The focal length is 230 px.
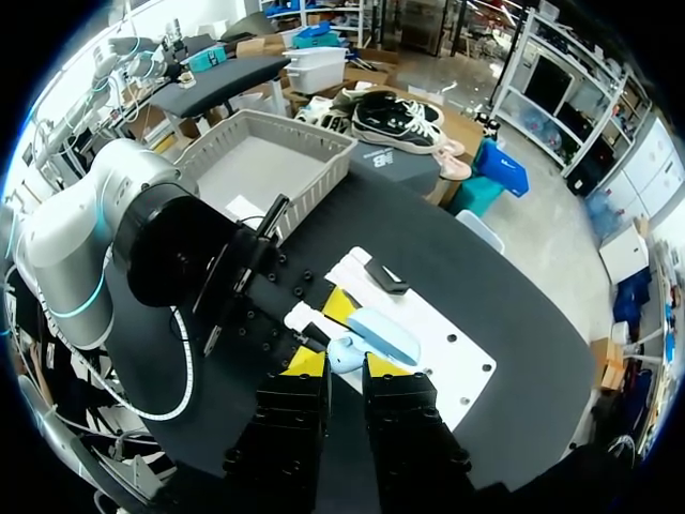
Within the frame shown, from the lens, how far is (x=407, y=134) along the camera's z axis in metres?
0.558

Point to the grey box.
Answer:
[321,184]

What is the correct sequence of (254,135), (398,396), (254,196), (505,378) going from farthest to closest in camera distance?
1. (254,135)
2. (254,196)
3. (505,378)
4. (398,396)

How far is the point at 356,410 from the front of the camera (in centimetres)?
26.6

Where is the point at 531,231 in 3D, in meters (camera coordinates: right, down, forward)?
(1.413, -0.285, 1.292)

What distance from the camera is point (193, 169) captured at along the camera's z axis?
39.8cm

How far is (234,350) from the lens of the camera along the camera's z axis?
0.293 m

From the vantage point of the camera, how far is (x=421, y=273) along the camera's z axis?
34.0 cm

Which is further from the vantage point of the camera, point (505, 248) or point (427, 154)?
point (505, 248)

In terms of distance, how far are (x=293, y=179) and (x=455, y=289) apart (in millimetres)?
359

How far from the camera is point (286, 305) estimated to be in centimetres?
31.0

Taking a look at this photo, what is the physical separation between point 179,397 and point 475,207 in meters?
1.377

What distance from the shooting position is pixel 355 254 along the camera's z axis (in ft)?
1.124

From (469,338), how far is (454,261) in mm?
130

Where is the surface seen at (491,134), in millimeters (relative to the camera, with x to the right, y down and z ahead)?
(951, -886, 1064)

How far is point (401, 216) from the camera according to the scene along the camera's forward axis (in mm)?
381

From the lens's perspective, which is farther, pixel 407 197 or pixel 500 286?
pixel 407 197

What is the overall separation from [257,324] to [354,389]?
200 mm
